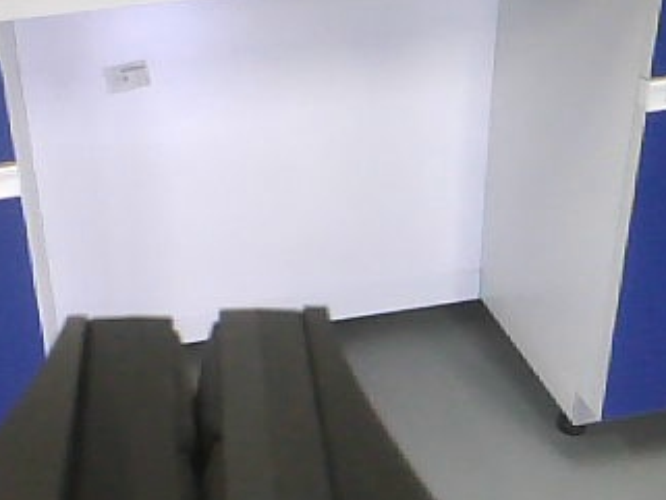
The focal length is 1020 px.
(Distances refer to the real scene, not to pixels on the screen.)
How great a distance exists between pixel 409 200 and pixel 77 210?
0.491 m

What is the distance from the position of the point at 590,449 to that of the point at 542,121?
0.435 m

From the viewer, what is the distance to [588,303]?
4.364ft

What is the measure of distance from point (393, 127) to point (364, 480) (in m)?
1.402

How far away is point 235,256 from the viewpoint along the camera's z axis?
4.957 feet

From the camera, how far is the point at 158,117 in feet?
4.455

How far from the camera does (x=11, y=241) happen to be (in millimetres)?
999

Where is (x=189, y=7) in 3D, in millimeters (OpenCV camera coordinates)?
(-182, -314, 1290)

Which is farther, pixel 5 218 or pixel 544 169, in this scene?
pixel 544 169

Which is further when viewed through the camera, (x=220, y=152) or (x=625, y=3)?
(x=220, y=152)

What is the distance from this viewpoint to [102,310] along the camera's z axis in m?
1.482

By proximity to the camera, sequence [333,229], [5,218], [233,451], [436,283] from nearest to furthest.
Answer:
1. [233,451]
2. [5,218]
3. [333,229]
4. [436,283]

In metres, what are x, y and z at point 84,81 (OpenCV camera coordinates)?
(-0.325, -0.219, 1.302)

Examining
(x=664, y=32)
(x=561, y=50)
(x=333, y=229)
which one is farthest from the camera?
(x=333, y=229)

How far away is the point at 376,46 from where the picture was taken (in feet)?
4.590

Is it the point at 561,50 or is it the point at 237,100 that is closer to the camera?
the point at 561,50

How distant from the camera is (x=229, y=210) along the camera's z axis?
4.815ft

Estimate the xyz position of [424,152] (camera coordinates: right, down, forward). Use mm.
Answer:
(133, -142, 1510)

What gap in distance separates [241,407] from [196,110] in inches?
51.27

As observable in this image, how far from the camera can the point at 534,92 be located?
1.355 metres

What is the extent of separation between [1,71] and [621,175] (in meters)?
0.693

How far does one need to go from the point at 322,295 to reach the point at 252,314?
1.473 meters

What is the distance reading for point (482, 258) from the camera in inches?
64.10
